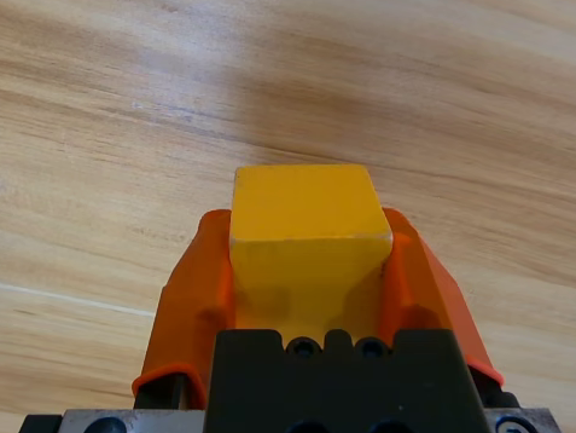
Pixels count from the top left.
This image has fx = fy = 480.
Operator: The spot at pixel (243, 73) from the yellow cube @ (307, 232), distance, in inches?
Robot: 3.1 inches
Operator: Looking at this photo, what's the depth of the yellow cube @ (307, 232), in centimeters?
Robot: 11.7 centimeters
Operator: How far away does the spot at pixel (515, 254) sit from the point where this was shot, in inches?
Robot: 8.4 inches
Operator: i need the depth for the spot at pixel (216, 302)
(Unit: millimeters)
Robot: 105 millimeters
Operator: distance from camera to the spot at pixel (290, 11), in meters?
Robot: 0.160 meters
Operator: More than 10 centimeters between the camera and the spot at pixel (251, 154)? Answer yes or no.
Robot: yes
